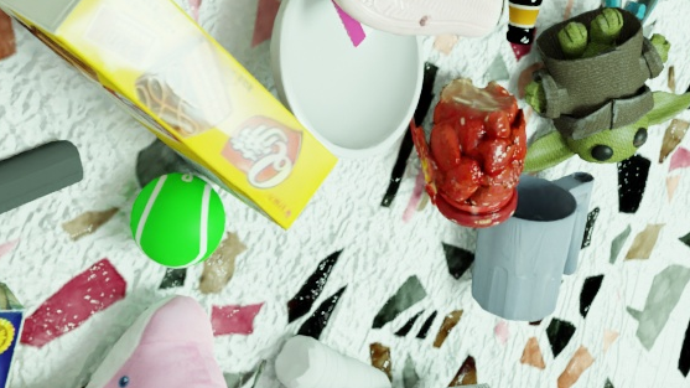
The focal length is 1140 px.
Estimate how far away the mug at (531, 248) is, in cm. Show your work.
Edge pixels: (542, 177), (513, 320)
Physical size: about 13.1 cm
Size in the image = sqrt((542 - 513)^2 + (320 - 177)^2) = 146 px
Depth = focal length * physical size / size in the image = 1140 * 13.1 / 146 = 102.3 cm
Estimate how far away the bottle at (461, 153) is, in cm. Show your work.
Edge pixels: (468, 79), (469, 227)
Physical size: about 12.2 cm
Size in the image = sqrt((469 - 468)^2 + (227 - 79)^2) = 148 px
Depth = focal length * physical size / size in the image = 1140 * 12.2 / 148 = 94.0 cm
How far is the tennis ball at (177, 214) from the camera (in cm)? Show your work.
Edge pixels: (129, 220), (225, 220)
Physical size: about 6.7 cm
Size in the image = 225 - 129 = 96 px
Depth = focal length * physical size / size in the image = 1140 * 6.7 / 96 = 79.6 cm
